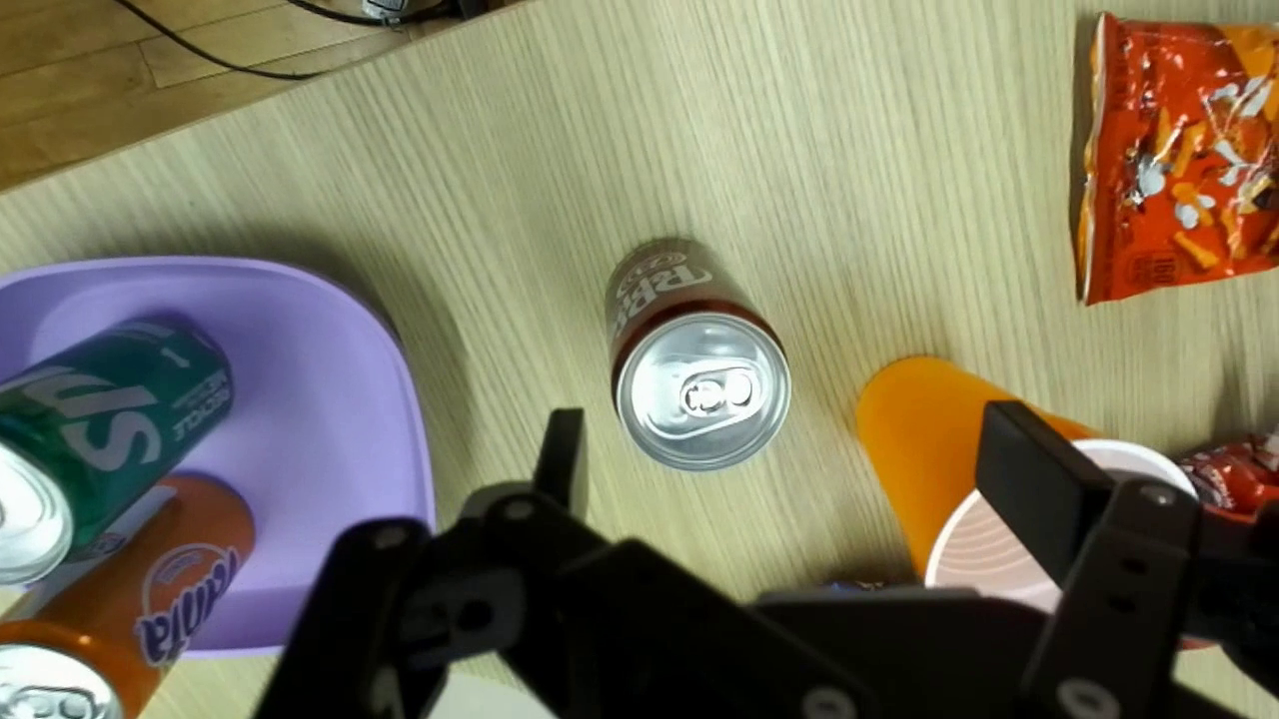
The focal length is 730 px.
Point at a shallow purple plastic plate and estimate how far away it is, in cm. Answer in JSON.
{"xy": [317, 445], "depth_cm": 33.3}
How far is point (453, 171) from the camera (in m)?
0.298
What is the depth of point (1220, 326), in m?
0.346
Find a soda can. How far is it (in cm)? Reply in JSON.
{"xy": [108, 410], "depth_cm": 24.2}
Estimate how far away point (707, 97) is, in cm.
29.5
